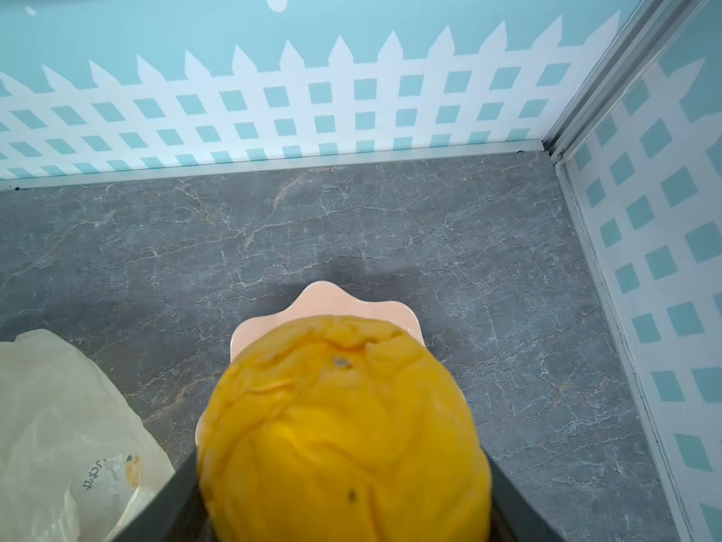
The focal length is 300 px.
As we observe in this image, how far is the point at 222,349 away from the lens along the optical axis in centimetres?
37.9

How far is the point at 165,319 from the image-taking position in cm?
39.2

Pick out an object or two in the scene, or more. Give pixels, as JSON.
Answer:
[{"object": "yellow-orange lumpy fruit", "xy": [345, 423]}]

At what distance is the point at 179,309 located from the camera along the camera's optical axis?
39.6cm

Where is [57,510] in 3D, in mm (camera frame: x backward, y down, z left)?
(-187, 146, 198)

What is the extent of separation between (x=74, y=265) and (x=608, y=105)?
77.7 cm

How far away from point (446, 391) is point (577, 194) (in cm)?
54.2

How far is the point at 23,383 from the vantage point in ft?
0.836

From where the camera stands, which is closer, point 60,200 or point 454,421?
point 454,421

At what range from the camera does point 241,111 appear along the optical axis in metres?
0.419

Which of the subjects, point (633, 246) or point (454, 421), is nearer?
point (454, 421)

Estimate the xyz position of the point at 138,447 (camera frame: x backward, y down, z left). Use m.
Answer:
(-0.249, 0.141, 0.191)

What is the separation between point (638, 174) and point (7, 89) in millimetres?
812

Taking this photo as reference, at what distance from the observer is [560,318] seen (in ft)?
1.291

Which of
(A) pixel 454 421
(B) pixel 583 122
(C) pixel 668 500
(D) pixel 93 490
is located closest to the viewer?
(A) pixel 454 421

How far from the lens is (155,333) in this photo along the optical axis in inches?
15.19

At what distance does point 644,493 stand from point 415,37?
0.513 m

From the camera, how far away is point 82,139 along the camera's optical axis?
0.437m
